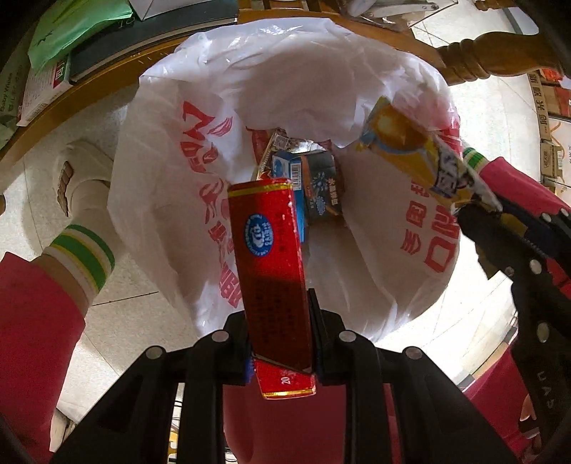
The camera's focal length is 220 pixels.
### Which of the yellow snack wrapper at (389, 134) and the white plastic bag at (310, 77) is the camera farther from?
the white plastic bag

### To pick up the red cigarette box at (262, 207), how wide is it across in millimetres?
22 millimeters

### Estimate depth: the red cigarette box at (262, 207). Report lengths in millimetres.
70 millimeters

